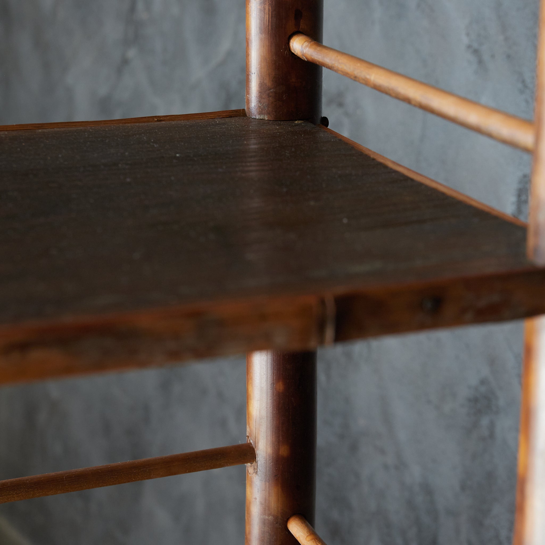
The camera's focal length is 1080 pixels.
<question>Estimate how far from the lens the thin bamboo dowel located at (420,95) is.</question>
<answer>Approximately 47.6 cm.</answer>
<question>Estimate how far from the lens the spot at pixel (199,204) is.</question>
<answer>Approximately 47.2 cm.</answer>
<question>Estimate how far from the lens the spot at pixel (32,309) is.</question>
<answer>Approximately 36.7 cm.</answer>
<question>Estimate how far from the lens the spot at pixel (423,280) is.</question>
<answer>Approximately 38.7 cm.</answer>
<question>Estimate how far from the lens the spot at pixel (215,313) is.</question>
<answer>Approximately 36.8 cm.</answer>
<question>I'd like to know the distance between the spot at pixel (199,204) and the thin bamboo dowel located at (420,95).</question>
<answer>Approximately 10.9 cm.</answer>
